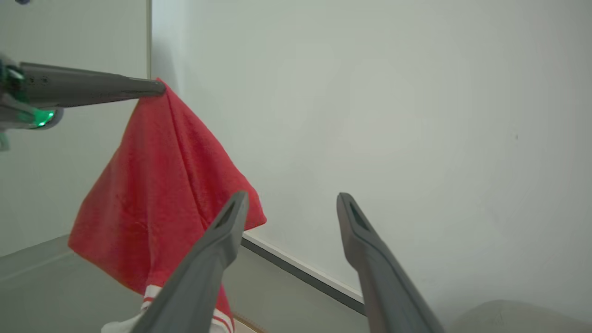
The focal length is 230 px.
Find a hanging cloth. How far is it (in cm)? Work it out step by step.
Location: (162, 185)
Edge pixels: (77, 253), (221, 146)
Size in pixels = √((221 − 77)² + (253 − 146)²) = 179 px
Physical size ≈ 14.6 cm
Distance from the camera = focal length × physical size ÷ size in pixels = 230 × 14.6 ÷ 179 = 18.8 cm
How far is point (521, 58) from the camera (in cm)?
38.5
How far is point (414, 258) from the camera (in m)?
0.574
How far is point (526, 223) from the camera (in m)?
0.436
